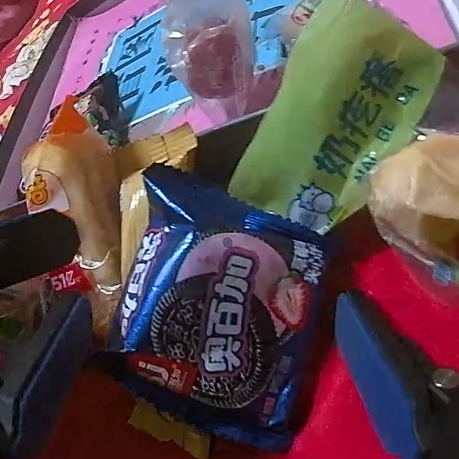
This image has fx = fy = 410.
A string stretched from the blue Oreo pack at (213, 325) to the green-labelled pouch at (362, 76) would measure 0.08 m.
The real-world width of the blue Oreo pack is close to 0.06 m.
